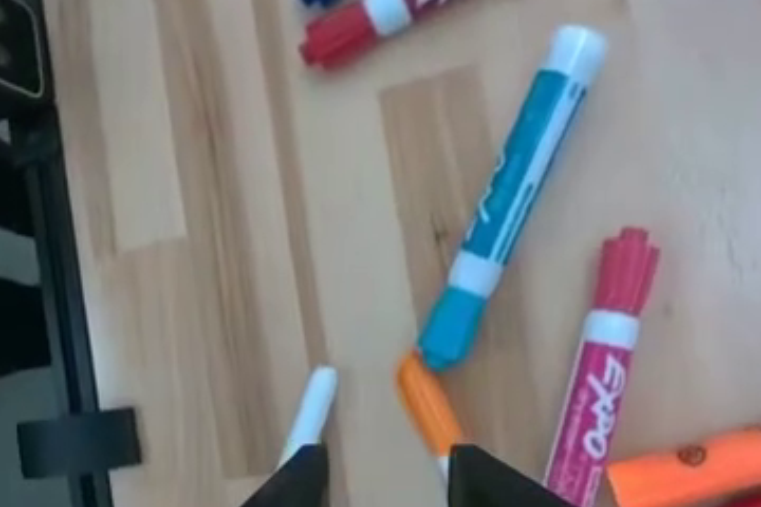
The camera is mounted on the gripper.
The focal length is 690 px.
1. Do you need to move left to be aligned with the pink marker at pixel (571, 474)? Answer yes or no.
no
